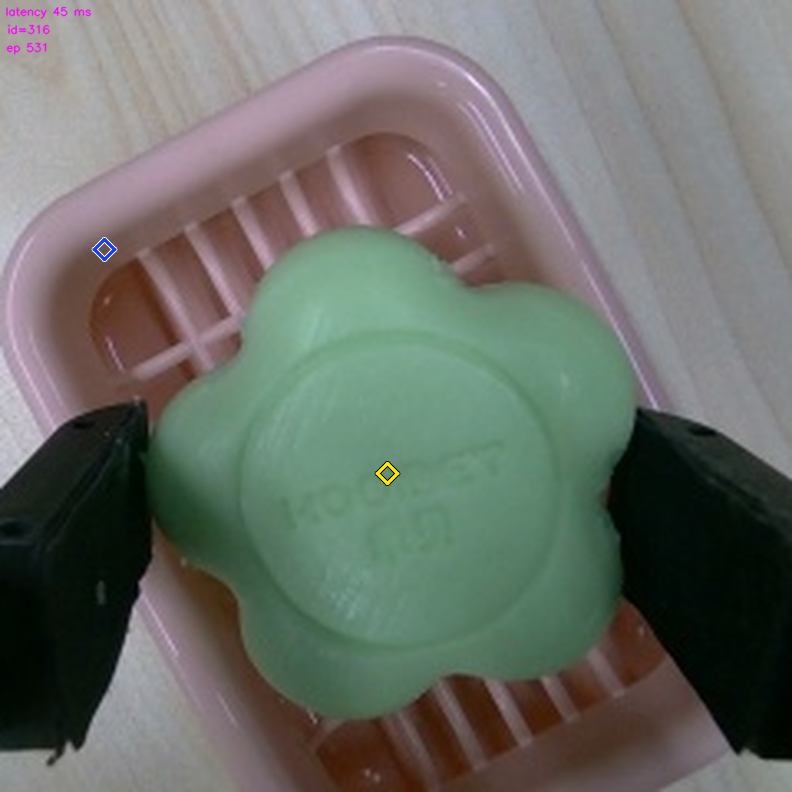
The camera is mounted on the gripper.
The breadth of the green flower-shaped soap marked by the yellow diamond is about 0.055 m.
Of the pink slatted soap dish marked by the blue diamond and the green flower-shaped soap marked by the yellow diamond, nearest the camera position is the green flower-shaped soap.
